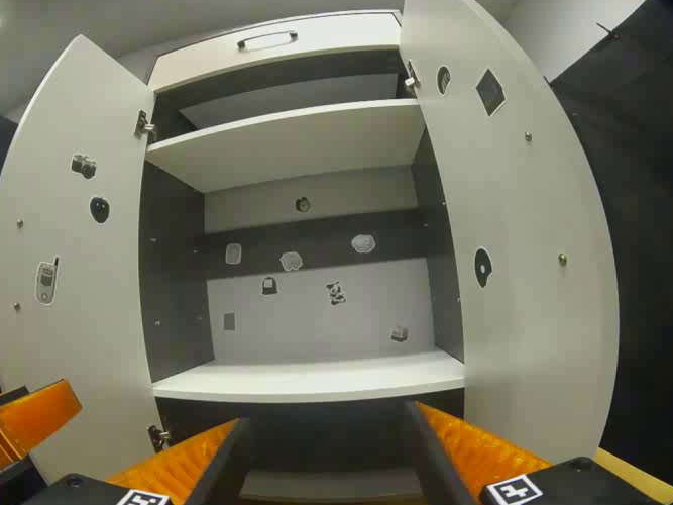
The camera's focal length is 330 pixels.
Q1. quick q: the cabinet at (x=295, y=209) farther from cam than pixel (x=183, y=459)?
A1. Yes.

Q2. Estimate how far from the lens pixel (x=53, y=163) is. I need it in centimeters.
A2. About 26.7 centimeters.

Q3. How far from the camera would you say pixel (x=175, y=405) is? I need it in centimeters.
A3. About 46.2 centimeters.

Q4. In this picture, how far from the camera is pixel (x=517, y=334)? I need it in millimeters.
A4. About 253 millimeters.

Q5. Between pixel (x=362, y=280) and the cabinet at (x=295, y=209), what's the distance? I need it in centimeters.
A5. About 23.8 centimeters.

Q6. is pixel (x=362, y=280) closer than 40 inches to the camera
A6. Yes.

